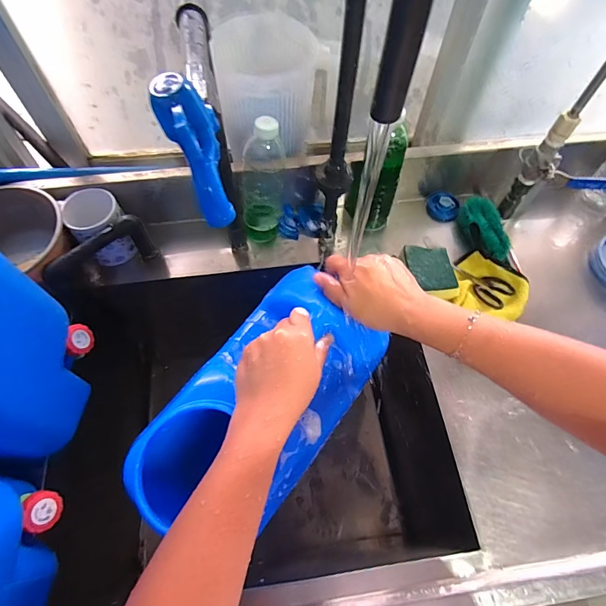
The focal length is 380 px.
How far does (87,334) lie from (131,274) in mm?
159

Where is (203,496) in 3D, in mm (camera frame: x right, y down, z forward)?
(-78, 152, 301)

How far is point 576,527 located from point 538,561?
6.7 cm

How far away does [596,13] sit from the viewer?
1.824ft

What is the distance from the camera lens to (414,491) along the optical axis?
2.481ft

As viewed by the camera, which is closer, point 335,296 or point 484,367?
point 484,367

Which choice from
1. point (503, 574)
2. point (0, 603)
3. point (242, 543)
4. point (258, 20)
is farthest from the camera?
point (258, 20)

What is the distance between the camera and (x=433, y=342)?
37.2 centimetres

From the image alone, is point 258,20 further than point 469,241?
No

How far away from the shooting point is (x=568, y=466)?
48.9 centimetres

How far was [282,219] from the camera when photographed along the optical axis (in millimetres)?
661

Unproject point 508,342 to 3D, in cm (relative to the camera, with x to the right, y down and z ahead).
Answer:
(18.0, 3.4, 33.5)

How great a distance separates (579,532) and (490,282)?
347 mm

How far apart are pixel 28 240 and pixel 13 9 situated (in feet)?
1.036

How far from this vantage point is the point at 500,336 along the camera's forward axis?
0.340 meters

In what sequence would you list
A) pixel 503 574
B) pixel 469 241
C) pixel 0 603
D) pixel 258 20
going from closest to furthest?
pixel 0 603 < pixel 503 574 < pixel 258 20 < pixel 469 241

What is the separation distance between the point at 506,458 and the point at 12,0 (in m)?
0.877

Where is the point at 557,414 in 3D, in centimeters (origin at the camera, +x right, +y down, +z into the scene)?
(21.0, 9.1, 31.5)

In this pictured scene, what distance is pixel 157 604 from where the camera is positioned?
26.1 cm

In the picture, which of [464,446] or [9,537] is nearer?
[9,537]

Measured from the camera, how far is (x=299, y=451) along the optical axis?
39.7 cm

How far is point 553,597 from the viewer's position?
0.423m

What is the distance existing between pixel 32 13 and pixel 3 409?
0.521 metres
